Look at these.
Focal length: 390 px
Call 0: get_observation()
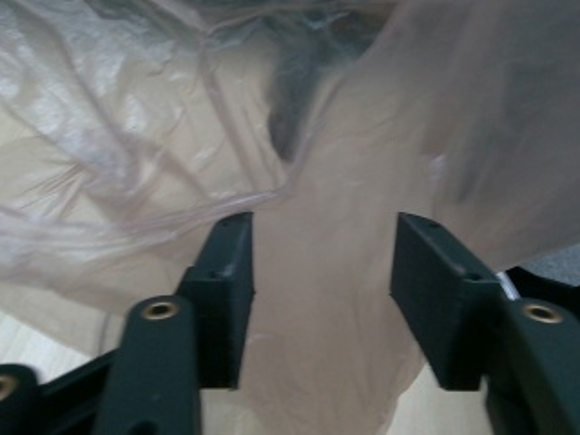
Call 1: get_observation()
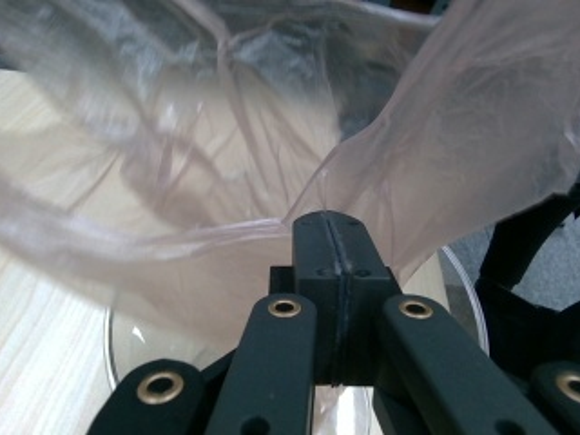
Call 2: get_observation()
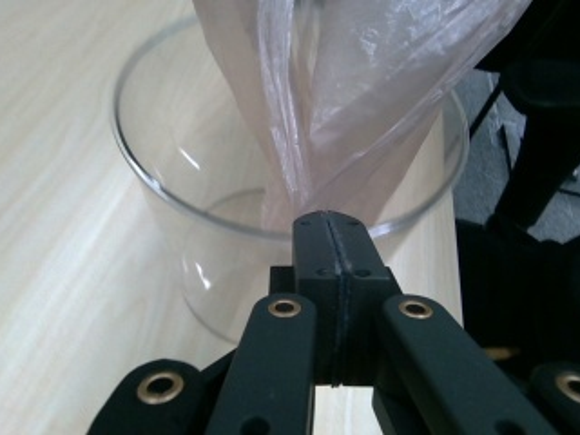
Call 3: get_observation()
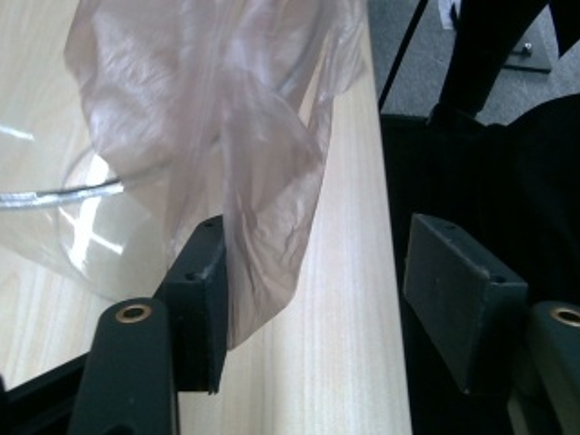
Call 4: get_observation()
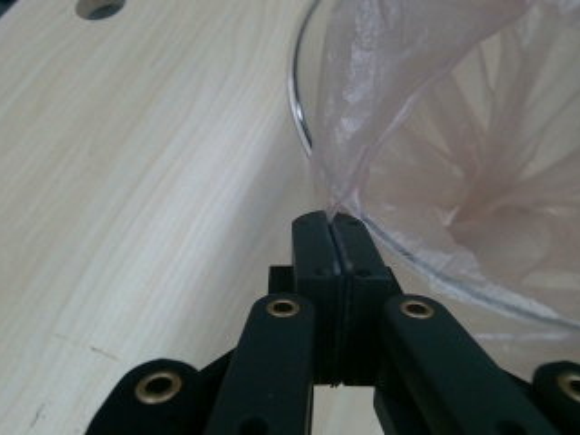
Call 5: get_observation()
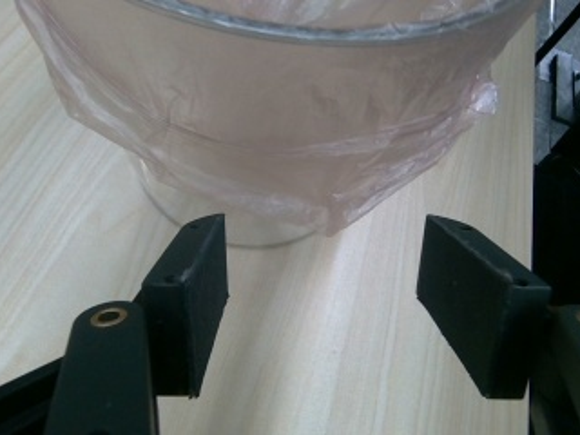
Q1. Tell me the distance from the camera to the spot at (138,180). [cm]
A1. Approximately 22.8 centimetres.

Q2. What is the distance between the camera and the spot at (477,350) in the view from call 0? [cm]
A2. Approximately 7.6 centimetres.

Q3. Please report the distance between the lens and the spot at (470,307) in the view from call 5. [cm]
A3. Approximately 8.2 centimetres.

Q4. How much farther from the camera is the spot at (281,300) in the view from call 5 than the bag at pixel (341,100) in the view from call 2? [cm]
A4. 3.9 centimetres.

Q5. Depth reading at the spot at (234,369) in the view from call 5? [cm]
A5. Approximately 19.5 centimetres.

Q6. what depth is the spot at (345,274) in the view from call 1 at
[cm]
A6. Approximately 8.4 centimetres.

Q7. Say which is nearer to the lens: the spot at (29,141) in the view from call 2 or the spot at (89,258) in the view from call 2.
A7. The spot at (89,258) in the view from call 2.

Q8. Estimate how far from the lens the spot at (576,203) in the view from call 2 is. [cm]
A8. Approximately 130.5 centimetres.

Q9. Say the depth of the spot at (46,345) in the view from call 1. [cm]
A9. Approximately 30.4 centimetres.

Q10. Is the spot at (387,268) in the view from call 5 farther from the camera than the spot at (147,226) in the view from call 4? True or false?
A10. False.

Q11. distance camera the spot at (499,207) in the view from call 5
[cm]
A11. Approximately 25.9 centimetres.

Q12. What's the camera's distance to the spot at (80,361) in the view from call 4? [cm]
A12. Approximately 23.8 centimetres.

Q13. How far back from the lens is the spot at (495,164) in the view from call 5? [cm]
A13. Approximately 27.3 centimetres.

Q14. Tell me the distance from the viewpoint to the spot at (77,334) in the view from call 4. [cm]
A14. Approximately 24.6 centimetres.

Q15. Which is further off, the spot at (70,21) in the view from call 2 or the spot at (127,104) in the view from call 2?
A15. The spot at (70,21) in the view from call 2.

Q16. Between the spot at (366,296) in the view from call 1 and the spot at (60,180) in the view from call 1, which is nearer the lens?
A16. The spot at (366,296) in the view from call 1.

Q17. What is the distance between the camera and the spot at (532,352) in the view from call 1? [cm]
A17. Approximately 43.1 centimetres.

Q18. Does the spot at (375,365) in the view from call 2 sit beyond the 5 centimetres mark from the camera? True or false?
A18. True.

